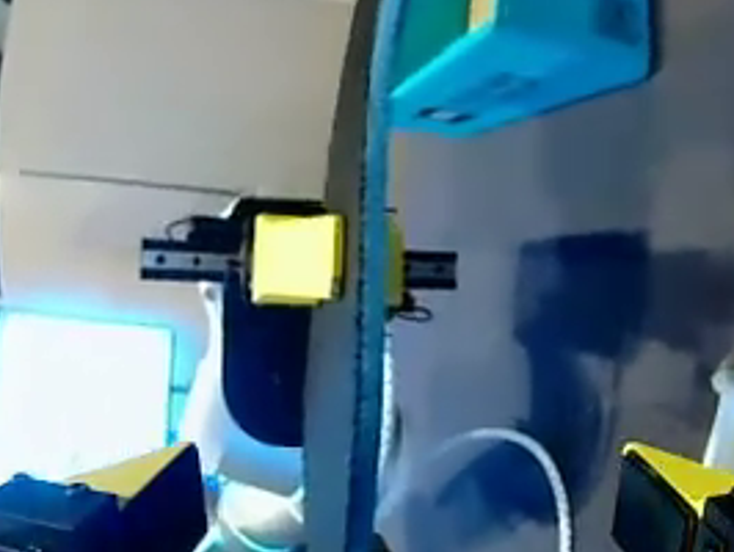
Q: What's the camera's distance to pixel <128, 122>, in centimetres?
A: 173cm
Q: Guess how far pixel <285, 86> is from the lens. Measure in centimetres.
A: 179cm
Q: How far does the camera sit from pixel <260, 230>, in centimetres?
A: 18cm
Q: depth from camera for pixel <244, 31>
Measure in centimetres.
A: 169cm
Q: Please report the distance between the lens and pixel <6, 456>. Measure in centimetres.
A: 158cm
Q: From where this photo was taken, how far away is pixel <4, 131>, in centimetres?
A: 166cm
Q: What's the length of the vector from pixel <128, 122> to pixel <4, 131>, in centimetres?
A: 47cm
